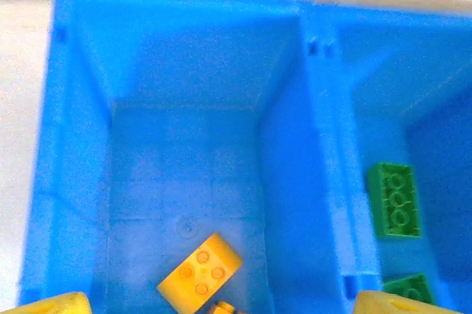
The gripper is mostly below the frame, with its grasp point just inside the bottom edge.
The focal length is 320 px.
To grasp the yellow cube at (195, 280), the jaws have to slide left.
In the pointing direction, the distance still to close between the jaws and the green brick at (390, 181) is eighteen centimetres.
Counting only the direction the gripper points, the yellow cube at (195, 280) is ahead of the jaw tips by eleven centimetres.
Laterally, the green brick at (390, 181) lies away from the gripper tips by fifteen centimetres to the right.
